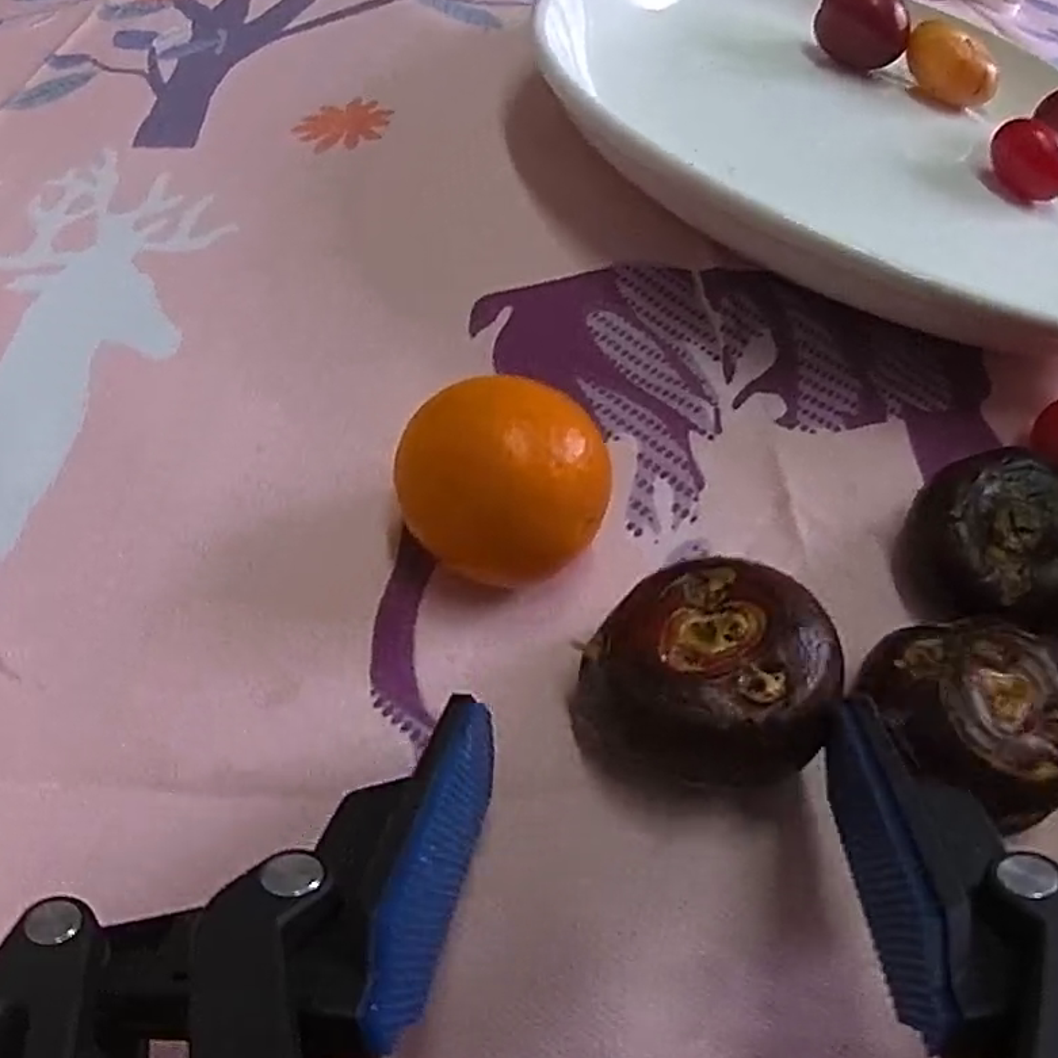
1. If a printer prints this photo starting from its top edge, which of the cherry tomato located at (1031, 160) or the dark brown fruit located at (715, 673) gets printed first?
the cherry tomato
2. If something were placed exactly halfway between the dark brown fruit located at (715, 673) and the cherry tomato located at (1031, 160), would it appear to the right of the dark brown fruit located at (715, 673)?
yes
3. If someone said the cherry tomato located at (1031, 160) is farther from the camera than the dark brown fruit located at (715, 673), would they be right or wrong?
right
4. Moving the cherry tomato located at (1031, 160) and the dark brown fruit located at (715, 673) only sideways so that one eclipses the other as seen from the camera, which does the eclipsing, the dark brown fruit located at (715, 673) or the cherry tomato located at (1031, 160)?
the dark brown fruit
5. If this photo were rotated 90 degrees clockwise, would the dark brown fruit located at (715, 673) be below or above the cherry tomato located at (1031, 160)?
above
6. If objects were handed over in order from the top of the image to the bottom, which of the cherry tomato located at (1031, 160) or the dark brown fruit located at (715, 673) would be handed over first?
the cherry tomato
